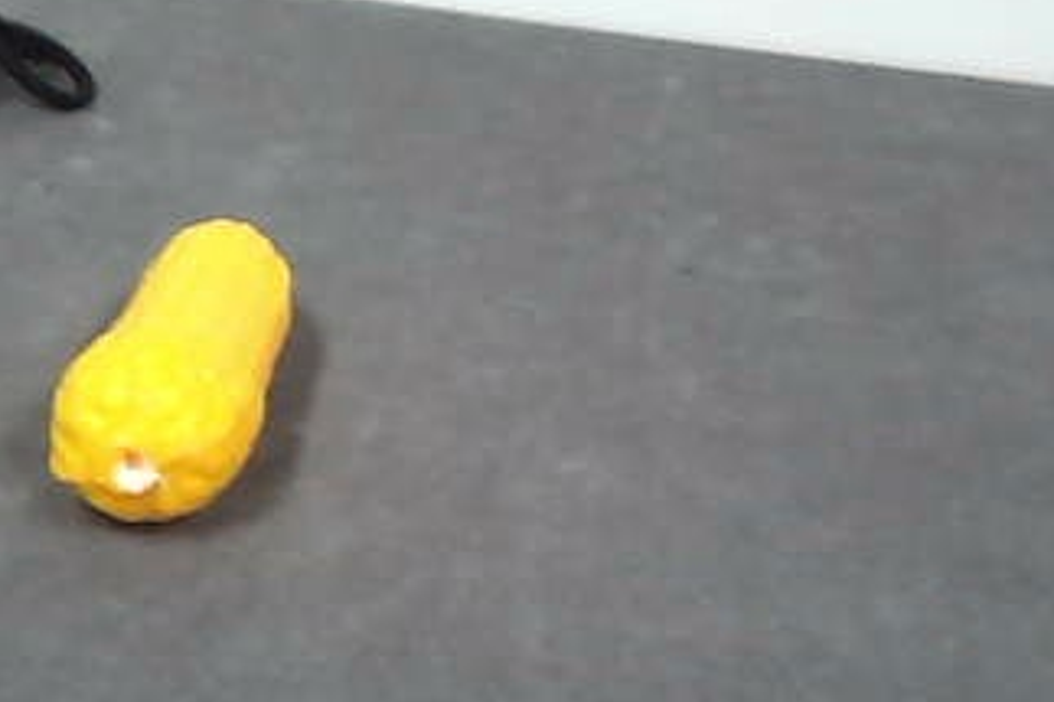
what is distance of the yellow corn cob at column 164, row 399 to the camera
approximately 33.1 cm
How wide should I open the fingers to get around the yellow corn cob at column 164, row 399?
approximately 4.5 cm
